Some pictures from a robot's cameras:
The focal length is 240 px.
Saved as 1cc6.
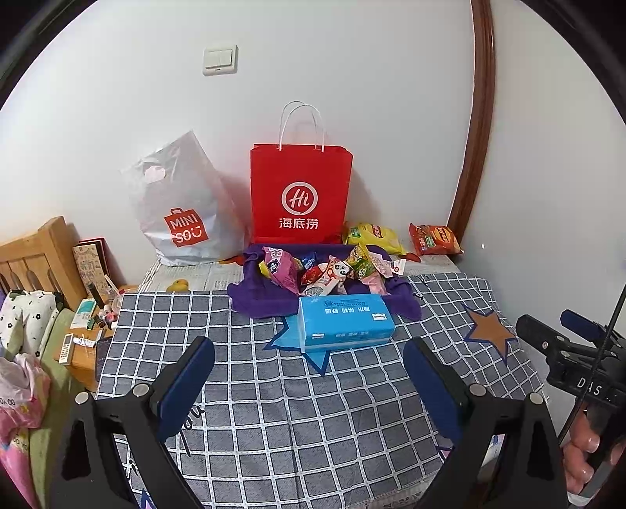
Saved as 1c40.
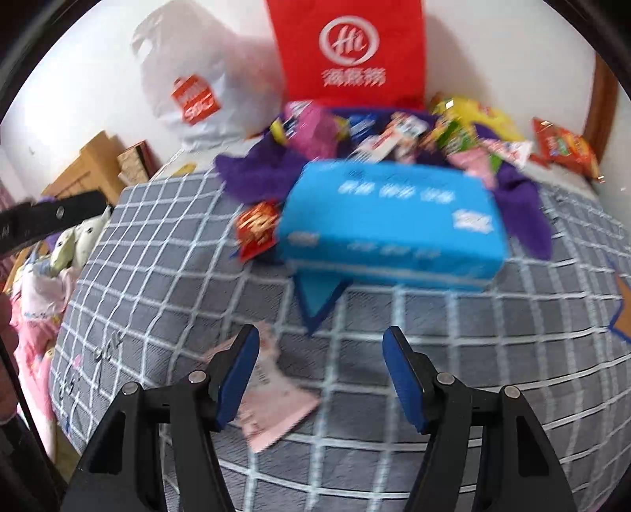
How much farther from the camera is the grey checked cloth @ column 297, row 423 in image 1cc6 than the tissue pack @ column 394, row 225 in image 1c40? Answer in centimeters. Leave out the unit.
14.5
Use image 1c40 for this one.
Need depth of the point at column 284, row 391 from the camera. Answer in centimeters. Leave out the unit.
12.6
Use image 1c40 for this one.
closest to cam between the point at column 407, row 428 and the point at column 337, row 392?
point at column 407, row 428
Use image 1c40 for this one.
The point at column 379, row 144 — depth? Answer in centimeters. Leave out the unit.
21.7
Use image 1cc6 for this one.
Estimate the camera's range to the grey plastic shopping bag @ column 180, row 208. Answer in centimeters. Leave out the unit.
45.7
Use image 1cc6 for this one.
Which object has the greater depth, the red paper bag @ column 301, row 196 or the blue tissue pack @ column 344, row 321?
red paper bag
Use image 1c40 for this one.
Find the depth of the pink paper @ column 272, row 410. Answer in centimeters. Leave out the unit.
12.3
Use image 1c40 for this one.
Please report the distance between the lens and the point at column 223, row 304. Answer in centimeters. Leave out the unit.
19.2
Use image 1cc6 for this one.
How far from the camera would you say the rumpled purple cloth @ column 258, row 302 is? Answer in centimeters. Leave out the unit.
42.9
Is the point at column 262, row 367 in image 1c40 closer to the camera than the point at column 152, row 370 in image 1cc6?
yes
